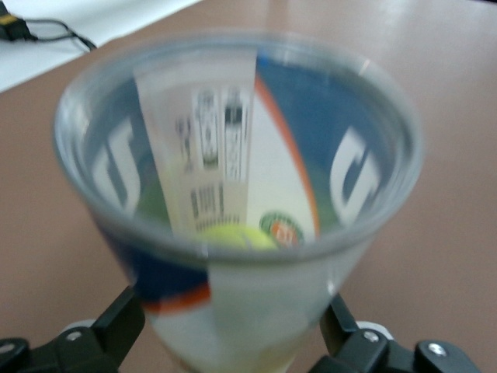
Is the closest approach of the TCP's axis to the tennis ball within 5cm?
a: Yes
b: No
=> a
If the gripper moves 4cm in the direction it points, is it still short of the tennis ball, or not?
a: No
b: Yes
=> b
